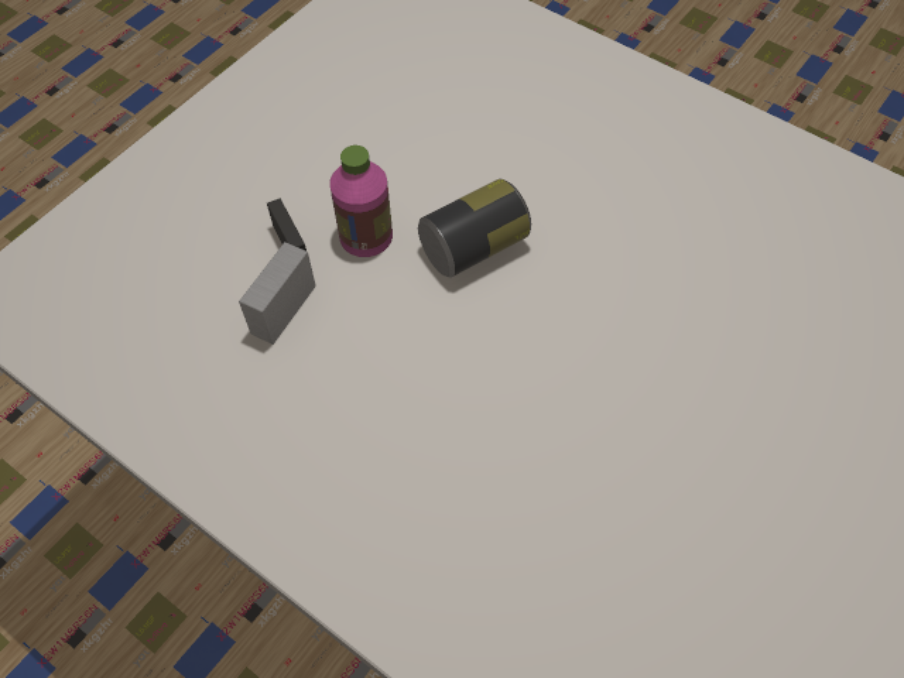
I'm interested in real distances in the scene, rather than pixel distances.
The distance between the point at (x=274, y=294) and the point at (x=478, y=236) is 22.7 cm.
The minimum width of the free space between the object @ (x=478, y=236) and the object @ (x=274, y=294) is 12.7 cm.
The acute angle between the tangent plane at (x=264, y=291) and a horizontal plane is 1°.
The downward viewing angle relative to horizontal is 58°.
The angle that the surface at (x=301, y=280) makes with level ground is 90°.
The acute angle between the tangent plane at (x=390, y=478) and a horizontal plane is 0°.
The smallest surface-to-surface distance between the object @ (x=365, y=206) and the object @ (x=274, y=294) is 5.8 cm.
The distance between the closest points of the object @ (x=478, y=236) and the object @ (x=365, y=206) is 3.4 cm.
